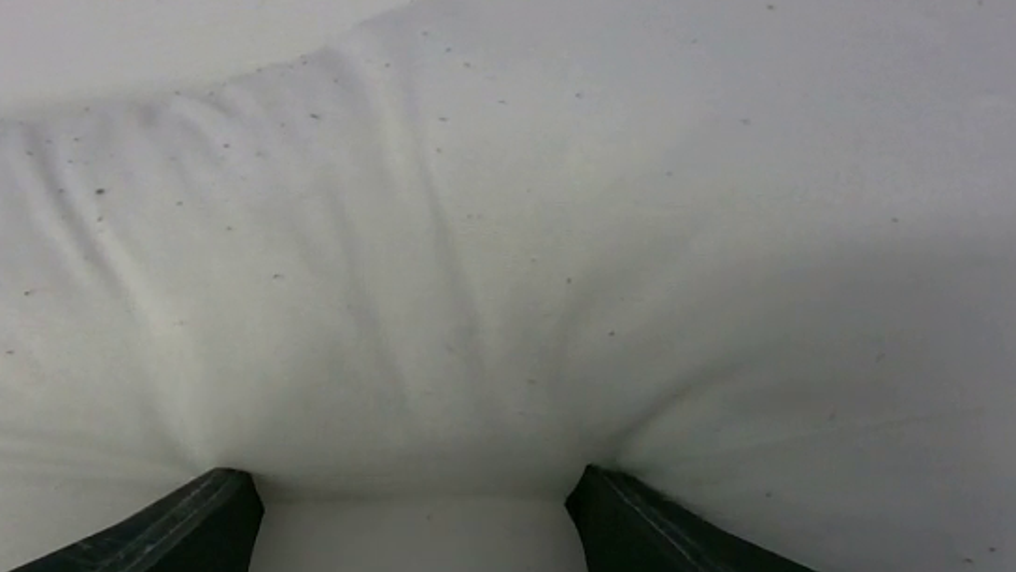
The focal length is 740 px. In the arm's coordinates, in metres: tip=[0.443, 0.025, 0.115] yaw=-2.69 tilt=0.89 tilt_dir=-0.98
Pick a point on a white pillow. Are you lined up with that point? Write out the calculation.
White pillow: at (665, 217)
Spot straight below the gripper: (407, 474)
Offset right in the picture ~ 0.053 m
Offset up in the picture ~ 0.053 m
Picture right, in the arm's axes = (cos(yaw), sin(yaw)) = (cos(-2.69), sin(-2.69)) = (-0.900, -0.436)
Picture up, in the arm's axes = (-sin(yaw), cos(yaw)) = (0.436, -0.900)
Move = offset right * picture right + offset up * picture up = 0.053 * (-0.900, -0.436) + 0.053 * (0.436, -0.900) = (-0.025, -0.071) m
Goal = tip + move = (0.443, 0.025) + (-0.025, -0.071) = (0.418, -0.046) m
Distance to move = sqrt((-0.025)**2 + (-0.071)**2) = 0.075 m
Lined up (within 0.02 m)? 0.075 >= 0.02, so no
